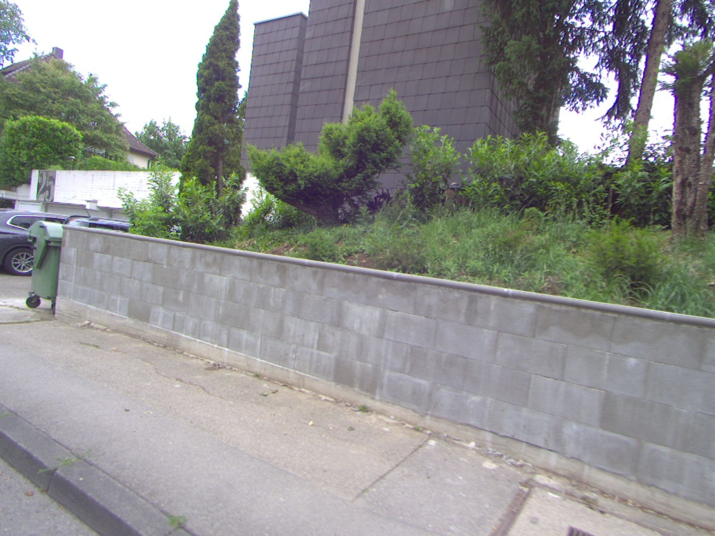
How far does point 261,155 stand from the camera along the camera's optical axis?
7286 mm

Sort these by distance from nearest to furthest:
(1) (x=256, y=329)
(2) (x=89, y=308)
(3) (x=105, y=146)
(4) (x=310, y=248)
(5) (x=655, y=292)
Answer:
(5) (x=655, y=292) < (1) (x=256, y=329) < (4) (x=310, y=248) < (2) (x=89, y=308) < (3) (x=105, y=146)

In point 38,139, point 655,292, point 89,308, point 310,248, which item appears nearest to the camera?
point 655,292

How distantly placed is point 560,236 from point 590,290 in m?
1.98

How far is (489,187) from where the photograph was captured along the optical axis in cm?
721

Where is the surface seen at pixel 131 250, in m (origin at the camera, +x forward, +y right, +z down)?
(6.08, -3.01, -0.23)

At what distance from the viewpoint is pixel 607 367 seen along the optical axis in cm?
287

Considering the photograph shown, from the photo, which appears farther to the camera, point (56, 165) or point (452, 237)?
point (56, 165)

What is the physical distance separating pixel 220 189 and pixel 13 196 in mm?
19462

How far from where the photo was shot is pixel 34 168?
67.5 ft

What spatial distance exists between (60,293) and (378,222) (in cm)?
503

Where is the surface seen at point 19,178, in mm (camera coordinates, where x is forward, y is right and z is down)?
(21735, -15826, -4036)

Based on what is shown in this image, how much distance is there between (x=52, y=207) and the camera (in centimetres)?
2075

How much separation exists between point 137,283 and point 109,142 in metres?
25.9

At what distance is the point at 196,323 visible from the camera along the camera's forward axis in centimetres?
528

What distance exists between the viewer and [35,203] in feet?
70.8

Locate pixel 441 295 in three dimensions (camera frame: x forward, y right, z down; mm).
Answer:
(3564, 688, 219)

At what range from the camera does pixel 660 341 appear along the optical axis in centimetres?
272

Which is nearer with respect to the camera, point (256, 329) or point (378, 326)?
point (378, 326)

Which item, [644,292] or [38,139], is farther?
[38,139]

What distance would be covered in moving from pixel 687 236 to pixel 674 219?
757 millimetres

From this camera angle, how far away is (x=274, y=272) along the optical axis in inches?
181

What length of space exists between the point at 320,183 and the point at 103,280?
340 centimetres
